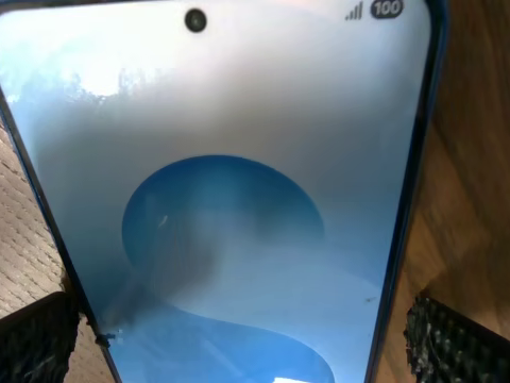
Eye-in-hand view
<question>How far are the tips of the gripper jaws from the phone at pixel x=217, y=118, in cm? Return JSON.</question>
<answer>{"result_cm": 5.7}</answer>
